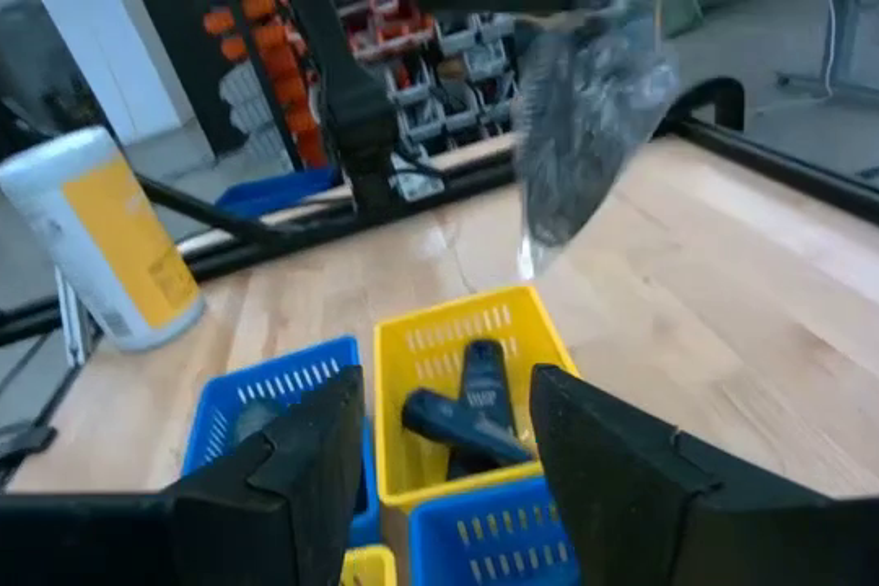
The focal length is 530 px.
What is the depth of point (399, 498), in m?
0.25
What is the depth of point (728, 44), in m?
3.46
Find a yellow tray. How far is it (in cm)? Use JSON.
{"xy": [422, 339], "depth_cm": 37.3}
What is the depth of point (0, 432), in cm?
212.9
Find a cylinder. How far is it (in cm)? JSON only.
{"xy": [69, 184], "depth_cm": 46.7}
